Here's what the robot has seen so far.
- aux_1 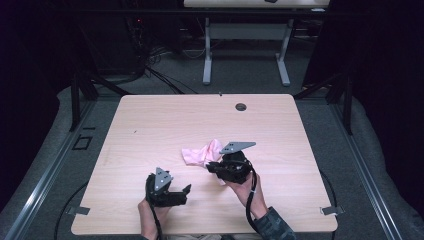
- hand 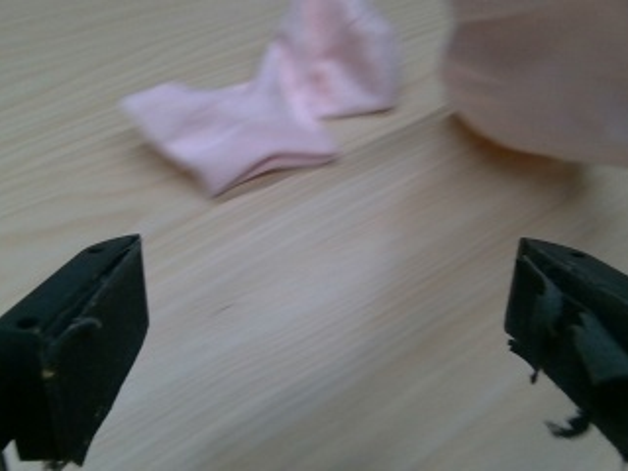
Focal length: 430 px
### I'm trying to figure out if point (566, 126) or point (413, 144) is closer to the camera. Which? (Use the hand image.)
Point (566, 126).

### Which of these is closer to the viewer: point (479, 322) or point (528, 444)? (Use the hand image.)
Point (528, 444).

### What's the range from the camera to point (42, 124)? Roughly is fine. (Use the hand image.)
About 205 mm.

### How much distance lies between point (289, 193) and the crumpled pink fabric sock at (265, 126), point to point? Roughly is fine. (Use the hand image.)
About 31 mm.

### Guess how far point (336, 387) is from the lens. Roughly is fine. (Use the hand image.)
About 134 mm.

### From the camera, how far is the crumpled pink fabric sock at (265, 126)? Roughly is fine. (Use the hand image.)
About 186 mm.

